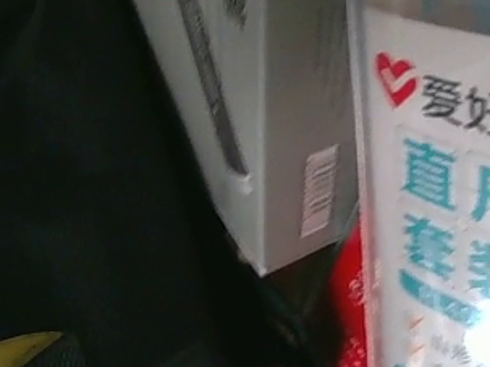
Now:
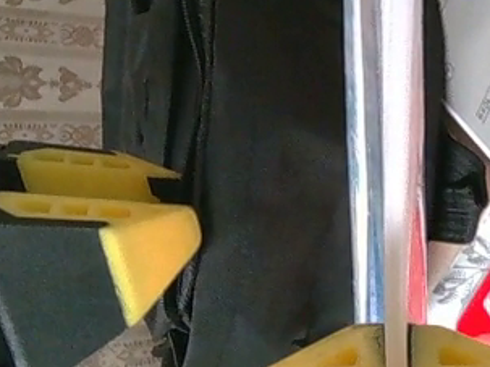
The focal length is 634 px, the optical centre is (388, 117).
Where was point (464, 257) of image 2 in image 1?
hidden
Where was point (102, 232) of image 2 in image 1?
out of view
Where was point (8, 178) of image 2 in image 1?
out of view
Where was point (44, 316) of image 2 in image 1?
out of view
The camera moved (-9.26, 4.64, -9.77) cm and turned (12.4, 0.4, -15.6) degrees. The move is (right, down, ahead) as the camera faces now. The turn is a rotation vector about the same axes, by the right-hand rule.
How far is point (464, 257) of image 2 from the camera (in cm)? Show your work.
In image 1: hidden, so can't triangulate
Depth ≈ 31.7 cm
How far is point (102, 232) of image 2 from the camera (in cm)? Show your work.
In image 1: out of view, so can't triangulate
Depth ≈ 19.0 cm
